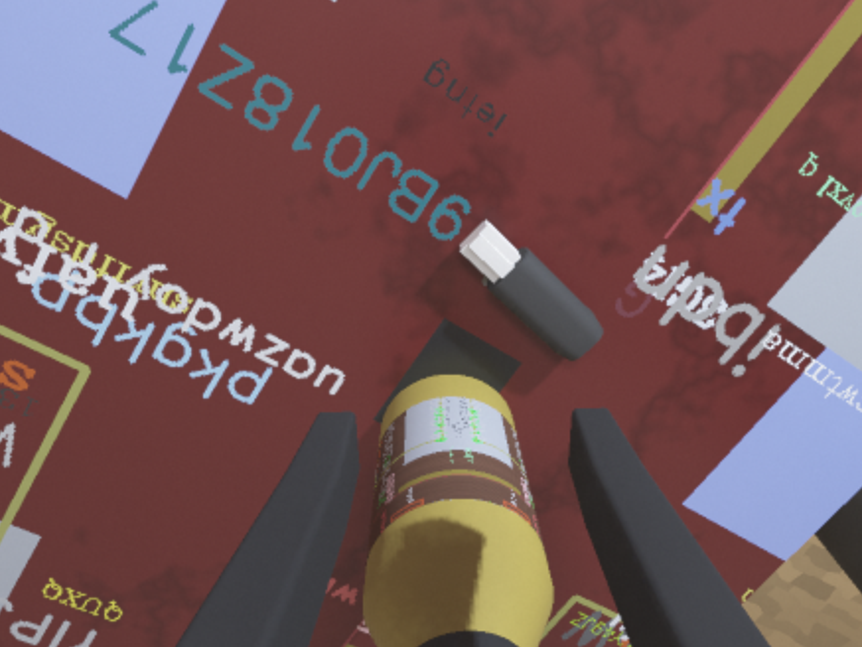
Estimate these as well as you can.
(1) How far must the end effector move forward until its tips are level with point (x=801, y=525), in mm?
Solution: 95 millimeters
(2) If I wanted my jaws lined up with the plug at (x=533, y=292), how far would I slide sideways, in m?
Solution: right 0.023 meters
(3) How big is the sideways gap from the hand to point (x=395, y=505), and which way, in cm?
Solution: left 1.8 centimeters
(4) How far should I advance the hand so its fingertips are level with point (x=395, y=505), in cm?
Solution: 2.9 centimeters
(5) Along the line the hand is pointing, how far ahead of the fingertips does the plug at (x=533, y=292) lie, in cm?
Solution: 7.7 centimeters
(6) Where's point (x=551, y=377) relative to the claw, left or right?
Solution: right
